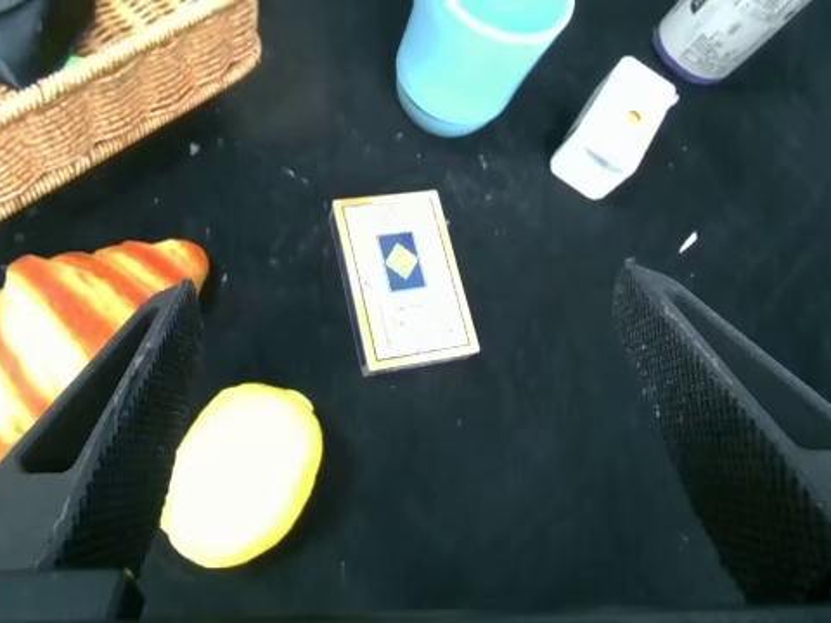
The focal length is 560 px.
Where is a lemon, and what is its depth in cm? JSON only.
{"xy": [251, 449], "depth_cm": 22.4}
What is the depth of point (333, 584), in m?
0.26
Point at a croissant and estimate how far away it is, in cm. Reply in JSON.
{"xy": [70, 296], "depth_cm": 23.5}
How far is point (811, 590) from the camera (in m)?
0.07
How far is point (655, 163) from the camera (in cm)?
38.8
